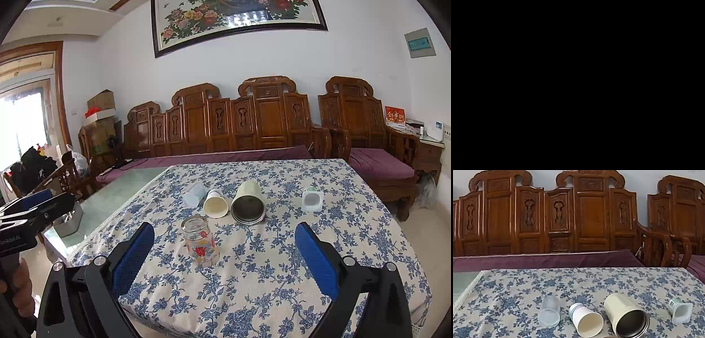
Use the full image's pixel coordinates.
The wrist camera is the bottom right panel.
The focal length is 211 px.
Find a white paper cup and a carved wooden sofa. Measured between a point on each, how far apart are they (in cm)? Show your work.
White paper cup: at (585, 319), depth: about 50.2 cm
Carved wooden sofa: at (534, 215), depth: about 150.9 cm
Difference across the image: about 66.0 cm
Depth difference = 150.9 - 50.2 = 100.7 cm
Distance = sqrt(difference across the image^2 + depth difference^2) = sqrt(66.0^2 + 100.7^2) = 120.4 cm
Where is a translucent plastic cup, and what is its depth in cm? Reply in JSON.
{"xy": [550, 311], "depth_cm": 54.2}
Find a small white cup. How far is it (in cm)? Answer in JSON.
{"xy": [681, 309], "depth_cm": 54.6}
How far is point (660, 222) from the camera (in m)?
1.515
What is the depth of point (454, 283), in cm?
81.4
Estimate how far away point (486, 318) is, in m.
0.578
